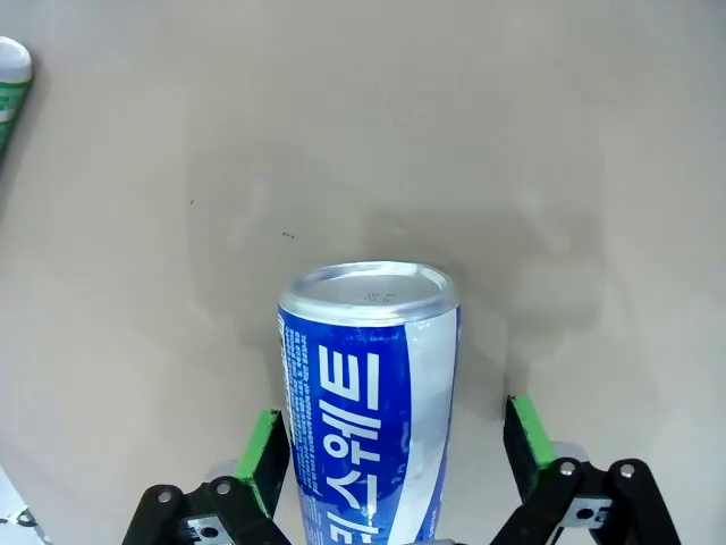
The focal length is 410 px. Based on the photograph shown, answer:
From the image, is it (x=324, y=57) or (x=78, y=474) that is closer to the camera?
(x=324, y=57)

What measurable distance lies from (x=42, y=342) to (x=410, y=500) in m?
0.194

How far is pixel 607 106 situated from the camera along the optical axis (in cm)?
11.2

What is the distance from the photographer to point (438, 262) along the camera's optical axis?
0.440ft

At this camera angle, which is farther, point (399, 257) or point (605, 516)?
point (399, 257)

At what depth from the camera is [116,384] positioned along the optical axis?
164mm

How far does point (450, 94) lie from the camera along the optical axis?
0.118 metres

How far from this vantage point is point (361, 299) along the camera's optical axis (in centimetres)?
10.7

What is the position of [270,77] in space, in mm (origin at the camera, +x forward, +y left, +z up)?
(123, 33, 68)

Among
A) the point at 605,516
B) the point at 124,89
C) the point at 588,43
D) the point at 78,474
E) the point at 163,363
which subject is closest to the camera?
the point at 605,516

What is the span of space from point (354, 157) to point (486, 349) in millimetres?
80

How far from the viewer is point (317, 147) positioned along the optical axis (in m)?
0.128

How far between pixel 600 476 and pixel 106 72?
21.9cm

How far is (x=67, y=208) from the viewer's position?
14.4cm

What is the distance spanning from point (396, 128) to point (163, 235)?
0.305ft

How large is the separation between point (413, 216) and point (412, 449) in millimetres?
72

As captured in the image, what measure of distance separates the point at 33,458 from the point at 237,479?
239 millimetres

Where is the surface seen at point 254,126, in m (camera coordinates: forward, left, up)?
(0.128, 0.038, 0.052)

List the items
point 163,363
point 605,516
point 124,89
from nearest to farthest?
point 605,516 < point 124,89 < point 163,363

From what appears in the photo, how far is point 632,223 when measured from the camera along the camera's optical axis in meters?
0.121

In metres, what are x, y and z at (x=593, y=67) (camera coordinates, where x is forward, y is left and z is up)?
(0.109, -0.075, 0.072)

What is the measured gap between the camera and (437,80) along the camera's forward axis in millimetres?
118

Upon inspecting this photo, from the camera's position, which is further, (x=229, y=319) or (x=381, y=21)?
(x=229, y=319)
